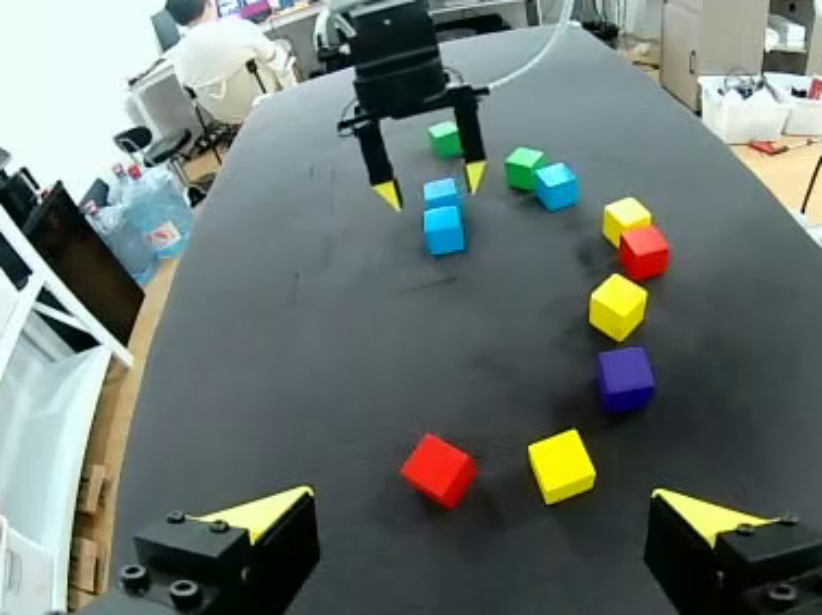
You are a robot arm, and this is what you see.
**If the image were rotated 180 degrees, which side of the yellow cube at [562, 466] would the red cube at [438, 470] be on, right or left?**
right

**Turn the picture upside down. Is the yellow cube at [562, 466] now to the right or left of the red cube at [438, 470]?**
left

